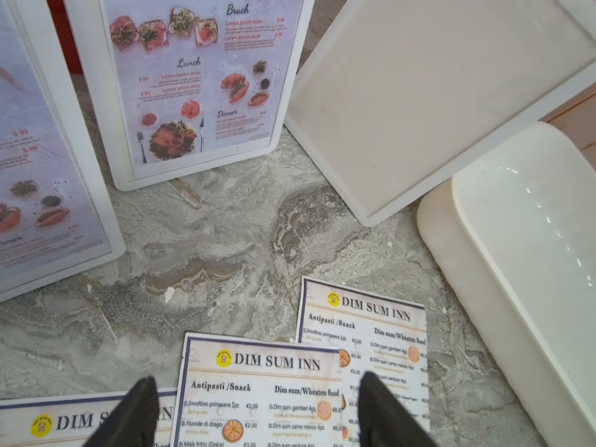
[request] Pixel (10,386): less than 18 in from camera?
A) No
B) Yes
[reply] B
[request] Along the viewing direction, how far away is pixel (363,5)?
A) 5.4 in
B) 10.3 in
C) 2.9 in
[reply] B
[request] Depth of pixel (131,119) from the viewer?
A) 14.7 in
B) 8.4 in
[reply] B
[request] Pixel (406,178) is how far from pixel (516,425)?
A) 10.1 in
B) 43.2 in
C) 16.4 in
D) 26.6 in
[reply] A
[request] Who's closer to the camera, pixel (516,425) or pixel (211,212)?
A) pixel (211,212)
B) pixel (516,425)
[reply] A
[request] Estimate the distance between the camera and pixel (406,178).
A) 3.5 in
B) 6.5 in
C) 1.9 in
D) 12.1 in
[reply] D
[request] Camera distance of pixel (507,318)?
A) 12.5 in
B) 29.1 in
C) 44.3 in
D) 19.1 in
[reply] A
